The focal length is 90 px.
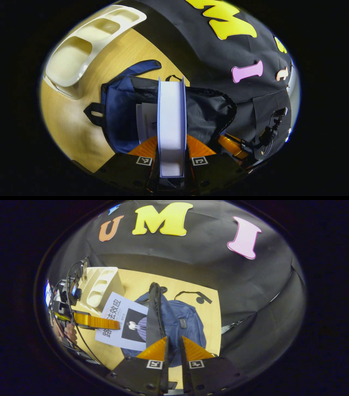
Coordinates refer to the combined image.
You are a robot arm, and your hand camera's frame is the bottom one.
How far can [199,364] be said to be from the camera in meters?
0.061

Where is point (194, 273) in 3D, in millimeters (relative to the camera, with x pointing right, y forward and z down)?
(136, 527, -244)

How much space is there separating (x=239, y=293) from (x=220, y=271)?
0.245m

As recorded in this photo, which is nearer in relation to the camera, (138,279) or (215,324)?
(215,324)

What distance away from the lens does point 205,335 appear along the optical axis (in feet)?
1.371

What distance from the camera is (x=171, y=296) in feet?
1.785

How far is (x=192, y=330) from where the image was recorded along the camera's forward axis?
358mm

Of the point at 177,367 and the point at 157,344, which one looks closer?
the point at 157,344

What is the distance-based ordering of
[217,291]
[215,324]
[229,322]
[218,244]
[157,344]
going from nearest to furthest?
1. [157,344]
2. [218,244]
3. [215,324]
4. [217,291]
5. [229,322]

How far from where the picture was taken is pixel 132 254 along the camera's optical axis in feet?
1.646

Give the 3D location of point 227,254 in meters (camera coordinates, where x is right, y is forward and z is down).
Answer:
(0.280, 0.320, -0.301)

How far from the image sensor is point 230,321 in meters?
0.796

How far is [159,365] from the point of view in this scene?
0.204ft

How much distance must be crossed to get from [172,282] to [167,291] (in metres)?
0.103

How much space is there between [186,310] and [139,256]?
0.521 metres

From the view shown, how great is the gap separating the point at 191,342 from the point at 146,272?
692 mm

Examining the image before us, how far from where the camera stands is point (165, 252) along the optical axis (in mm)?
438

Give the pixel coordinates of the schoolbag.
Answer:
(185,317)
